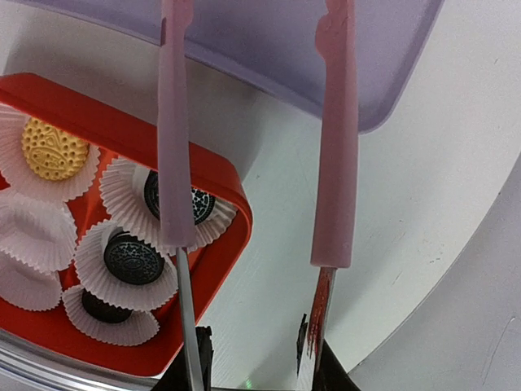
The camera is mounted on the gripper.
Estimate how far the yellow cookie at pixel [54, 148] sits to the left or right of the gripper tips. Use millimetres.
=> left by 122 mm
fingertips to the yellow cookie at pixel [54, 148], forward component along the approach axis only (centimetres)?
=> 8.0 cm
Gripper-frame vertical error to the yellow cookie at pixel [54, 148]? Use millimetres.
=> up by 52 mm
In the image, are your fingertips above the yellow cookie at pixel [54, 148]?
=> no
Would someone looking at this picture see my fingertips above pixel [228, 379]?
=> yes
